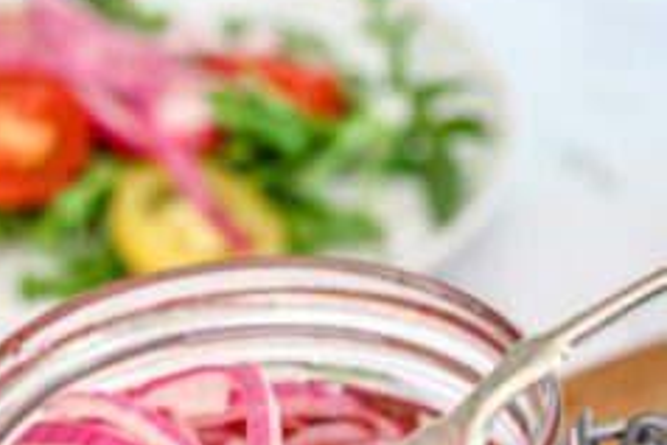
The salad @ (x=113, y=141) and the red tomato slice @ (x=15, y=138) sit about 1.1 inches from each other.
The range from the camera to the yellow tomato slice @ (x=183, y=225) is 28.3 inches.
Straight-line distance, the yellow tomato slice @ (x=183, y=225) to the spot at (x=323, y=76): 3.1 inches.
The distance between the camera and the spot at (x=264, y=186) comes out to 29.3 inches.
